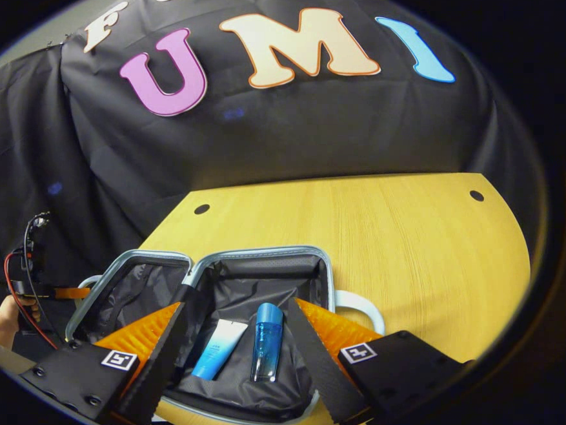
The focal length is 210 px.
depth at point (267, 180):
66.6 cm
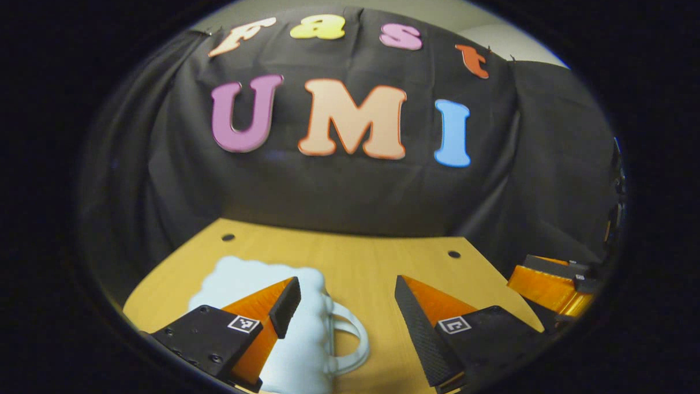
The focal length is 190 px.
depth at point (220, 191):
60.7 cm
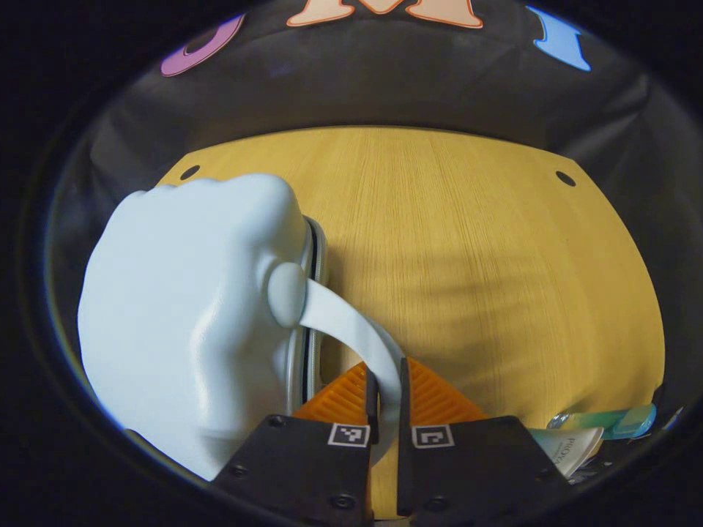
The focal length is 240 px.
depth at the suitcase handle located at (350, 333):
13.2 cm
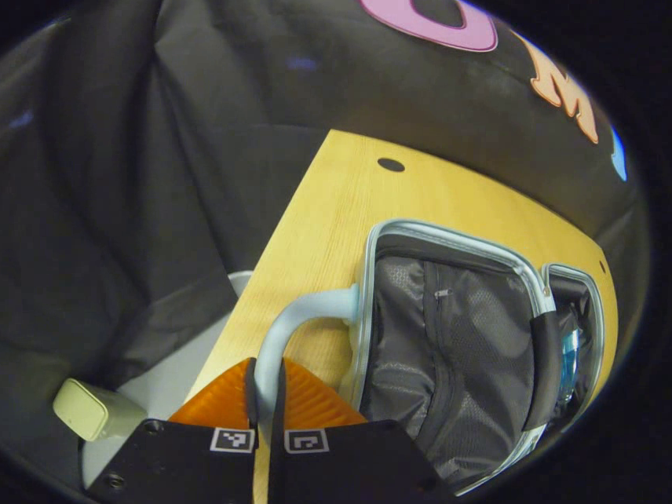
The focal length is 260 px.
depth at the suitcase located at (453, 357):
19.8 cm
